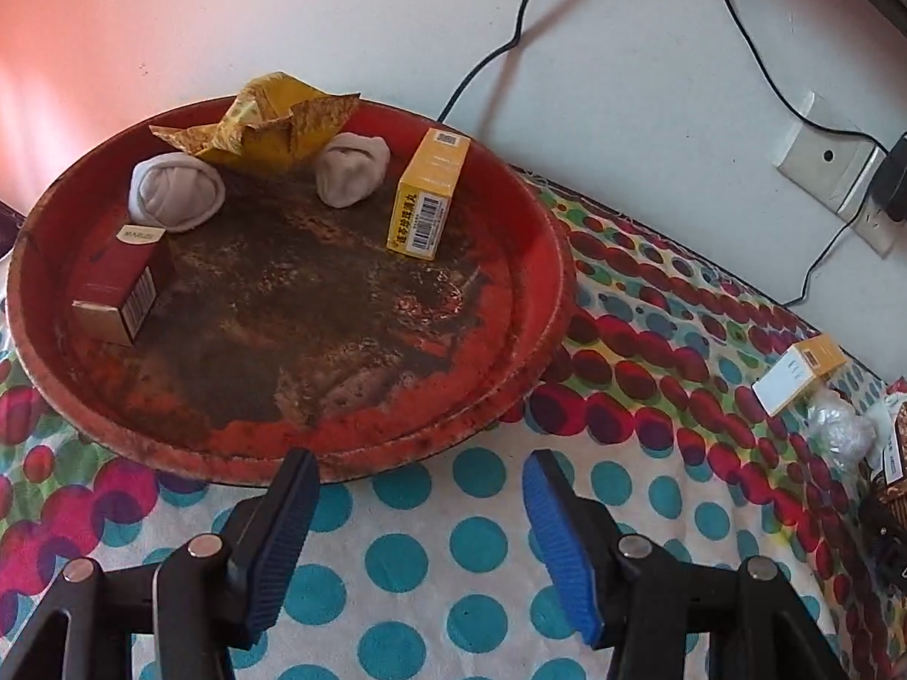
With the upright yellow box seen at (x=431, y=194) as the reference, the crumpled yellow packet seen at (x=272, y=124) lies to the left in the picture.
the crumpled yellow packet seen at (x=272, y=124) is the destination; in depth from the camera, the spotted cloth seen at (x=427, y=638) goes farther
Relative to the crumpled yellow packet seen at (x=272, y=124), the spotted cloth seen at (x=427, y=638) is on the right in the image.
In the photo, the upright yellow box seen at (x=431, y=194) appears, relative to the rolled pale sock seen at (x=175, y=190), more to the right.
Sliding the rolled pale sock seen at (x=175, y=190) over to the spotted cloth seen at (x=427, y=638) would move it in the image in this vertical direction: down.
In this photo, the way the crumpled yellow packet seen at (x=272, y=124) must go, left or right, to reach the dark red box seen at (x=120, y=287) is left.
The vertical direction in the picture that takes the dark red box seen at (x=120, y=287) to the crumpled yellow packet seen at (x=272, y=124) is up.
